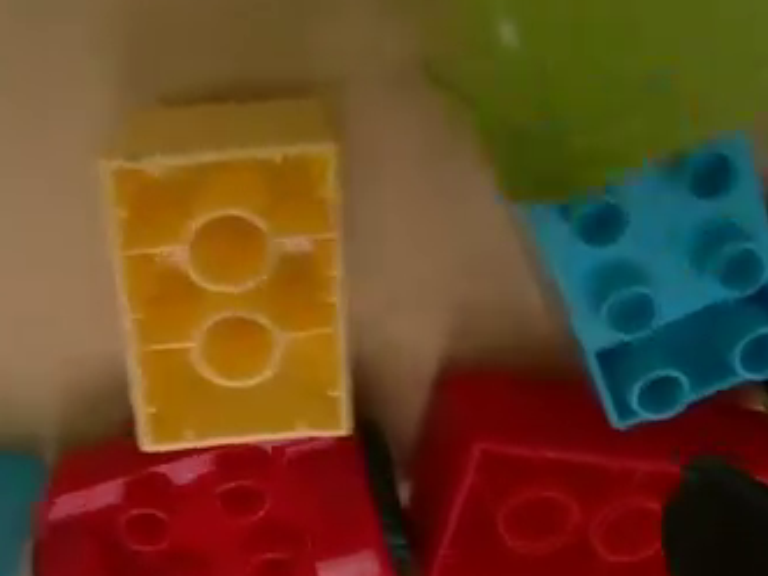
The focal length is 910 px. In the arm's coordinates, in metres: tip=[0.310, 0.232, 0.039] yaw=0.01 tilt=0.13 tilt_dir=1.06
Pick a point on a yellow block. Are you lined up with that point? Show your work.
Yellow block: at (230, 275)
Where the gripper would land: (240, 315)
Gap right in the image ≈ -0.001 m
Gap up in the image ≈ 0.007 m
Image right, in the arm's axes = (cos(yaw), sin(yaw)) = (cos(0.01), sin(0.01)) = (1.000, 0.010)
Image up, in the arm's axes = (-sin(yaw), cos(yaw)) = (-0.010, 1.000)
Move = gap right × image right + gap up × image up = -0.001 × (1.000, 0.010) + 0.007 × (-0.010, 1.000) = (-0.001, 0.007) m
Target = tip + move = (0.310, 0.232) + (-0.001, 0.007) = (0.309, 0.239) m
Distance to move = √((-0.001)² + 0.007²) = 0.007 m
Lined up (within 0.02 m)? 0.007 < 0.02, so yes
